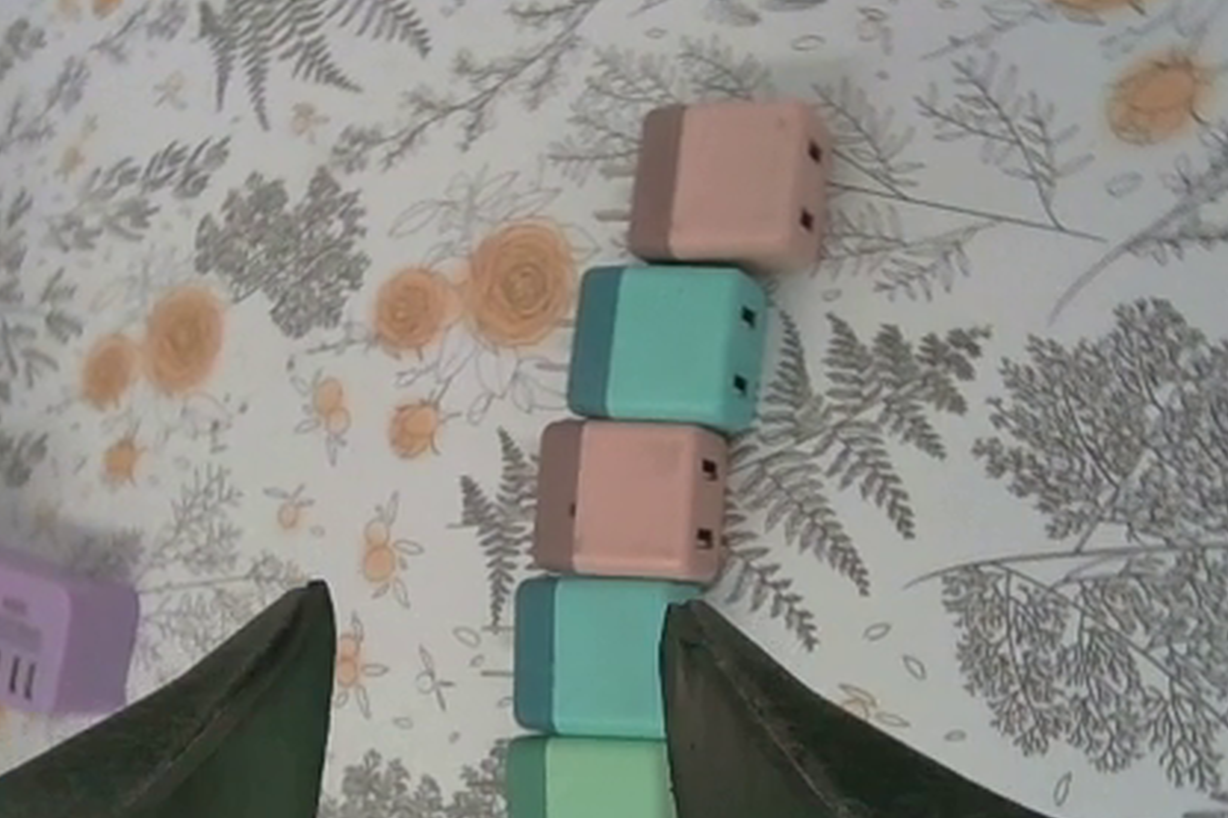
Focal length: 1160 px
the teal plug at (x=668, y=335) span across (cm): 4.9
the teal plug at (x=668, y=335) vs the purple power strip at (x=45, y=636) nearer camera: teal plug
